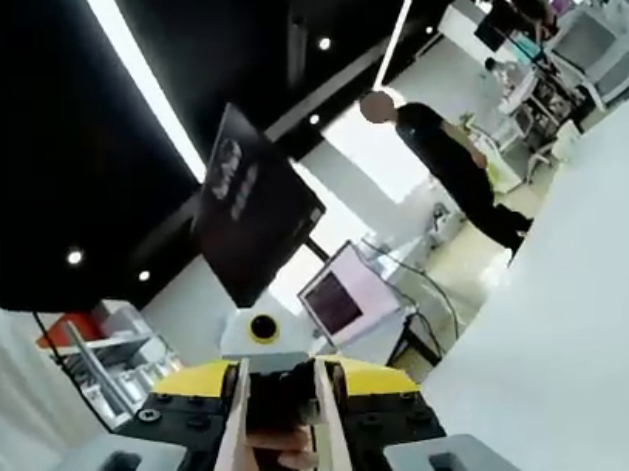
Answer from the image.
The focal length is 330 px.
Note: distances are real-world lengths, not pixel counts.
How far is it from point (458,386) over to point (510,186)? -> 3.68 m
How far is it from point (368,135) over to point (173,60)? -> 3.74 m
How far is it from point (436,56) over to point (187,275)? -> 5.84 m
